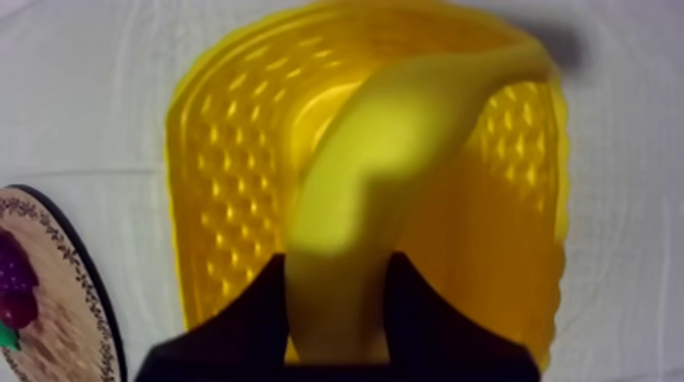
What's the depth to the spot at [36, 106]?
30.9cm

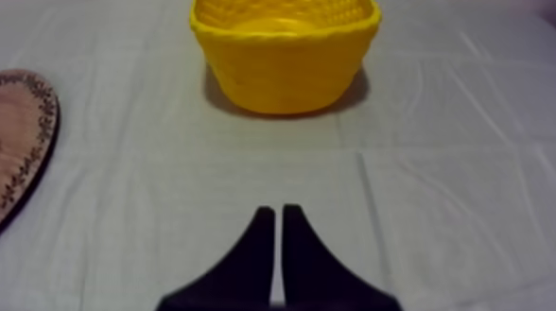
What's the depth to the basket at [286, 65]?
30.5cm

